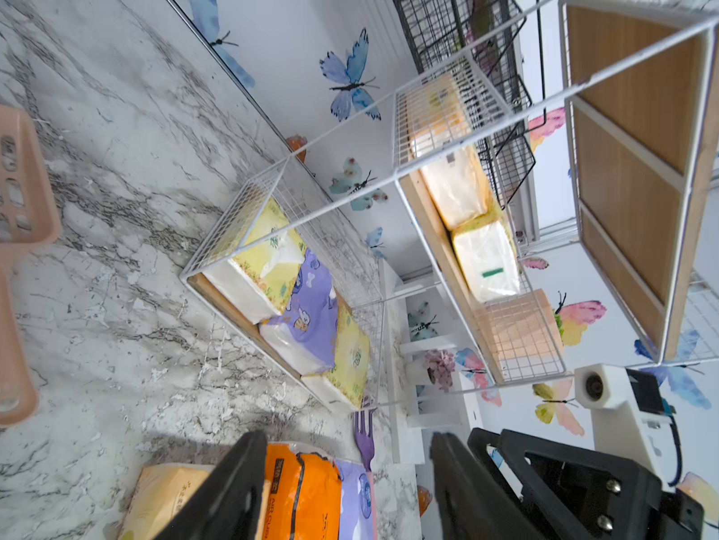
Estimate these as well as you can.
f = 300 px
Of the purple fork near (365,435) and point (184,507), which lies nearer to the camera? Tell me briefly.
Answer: Going with point (184,507).
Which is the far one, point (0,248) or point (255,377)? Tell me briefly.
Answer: My answer is point (255,377).
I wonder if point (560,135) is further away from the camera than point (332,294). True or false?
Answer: True
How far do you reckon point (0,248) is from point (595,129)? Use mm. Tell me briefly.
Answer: I'd say 494 mm.
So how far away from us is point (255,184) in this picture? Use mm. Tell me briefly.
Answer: That's 419 mm.
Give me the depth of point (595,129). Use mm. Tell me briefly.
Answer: It's roughly 317 mm from the lens.
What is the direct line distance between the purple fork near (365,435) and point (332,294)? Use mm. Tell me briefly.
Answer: Just about 256 mm.
